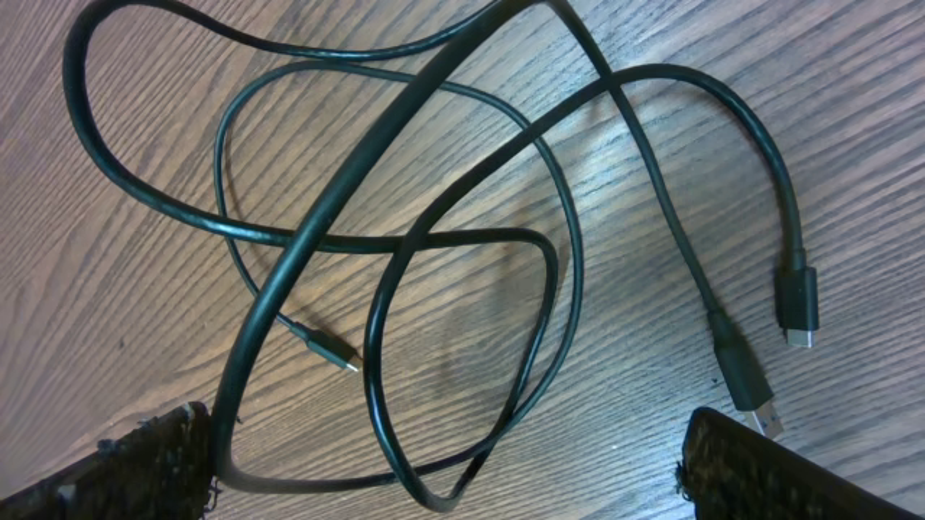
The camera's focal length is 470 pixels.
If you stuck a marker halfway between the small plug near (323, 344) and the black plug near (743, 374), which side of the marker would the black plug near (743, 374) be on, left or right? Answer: right
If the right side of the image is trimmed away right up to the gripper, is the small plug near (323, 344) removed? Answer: no
